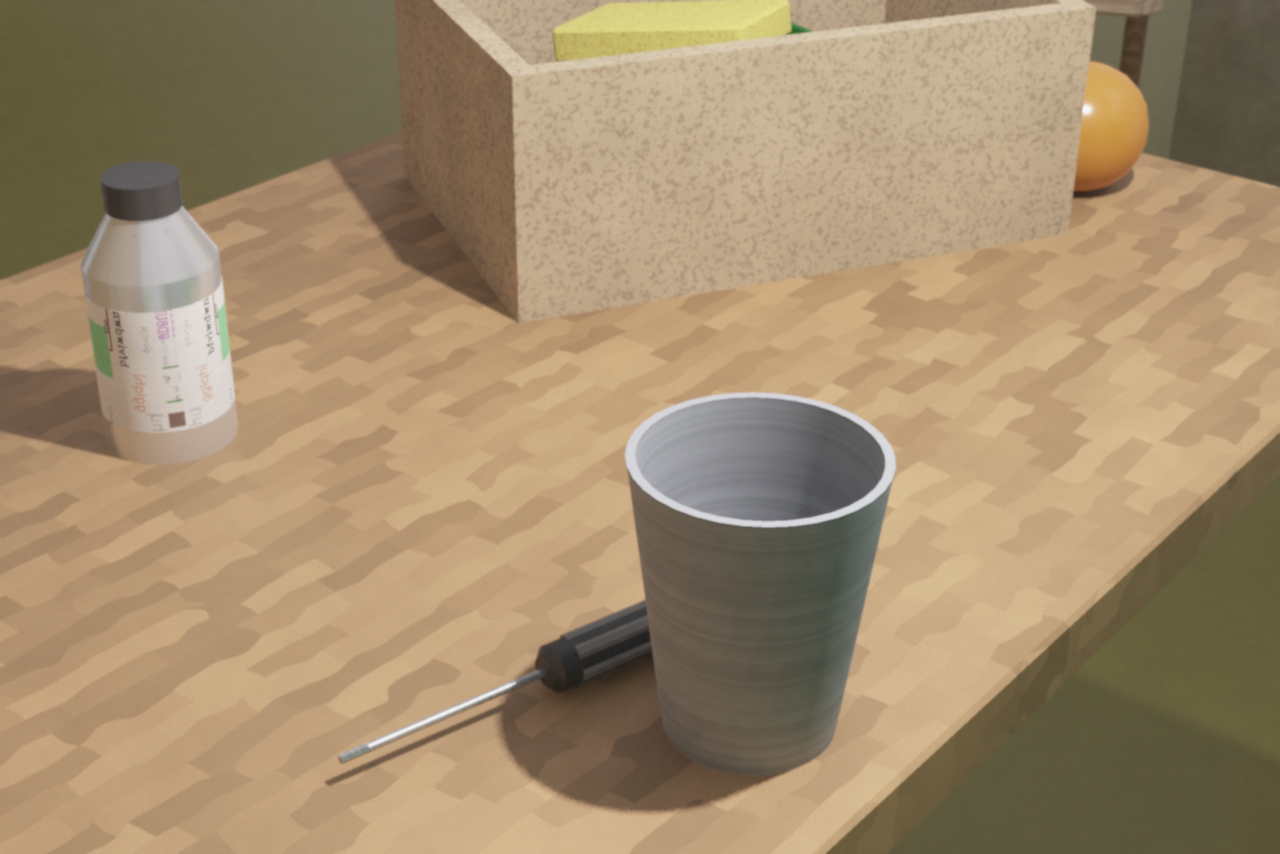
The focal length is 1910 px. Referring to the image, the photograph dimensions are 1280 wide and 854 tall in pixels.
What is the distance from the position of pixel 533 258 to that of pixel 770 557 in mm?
358

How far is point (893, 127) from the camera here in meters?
0.923

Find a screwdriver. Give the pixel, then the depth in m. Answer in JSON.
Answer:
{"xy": [555, 666], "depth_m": 0.635}

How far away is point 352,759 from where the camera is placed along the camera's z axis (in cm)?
60.1

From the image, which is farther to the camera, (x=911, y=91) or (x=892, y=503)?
(x=911, y=91)

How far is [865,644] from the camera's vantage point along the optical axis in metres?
0.671

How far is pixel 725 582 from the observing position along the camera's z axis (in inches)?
22.16

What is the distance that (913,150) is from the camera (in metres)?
0.933

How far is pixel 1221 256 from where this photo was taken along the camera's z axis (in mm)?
968

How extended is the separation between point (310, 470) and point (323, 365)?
9.4cm

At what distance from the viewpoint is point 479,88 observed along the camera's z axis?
0.889 metres

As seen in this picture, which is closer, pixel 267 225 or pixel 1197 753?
pixel 267 225

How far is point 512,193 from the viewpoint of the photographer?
2.847 feet

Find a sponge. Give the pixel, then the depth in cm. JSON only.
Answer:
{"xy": [668, 26], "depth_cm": 94.7}

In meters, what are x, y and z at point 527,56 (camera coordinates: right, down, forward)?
(-0.061, -0.202, 1.039)

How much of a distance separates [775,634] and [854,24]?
615mm

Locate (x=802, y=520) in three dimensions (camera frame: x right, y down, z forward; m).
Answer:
(0.047, 0.027, 0.551)

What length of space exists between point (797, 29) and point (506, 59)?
9.03 inches

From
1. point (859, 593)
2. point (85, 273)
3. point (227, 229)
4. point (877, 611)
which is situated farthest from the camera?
point (227, 229)
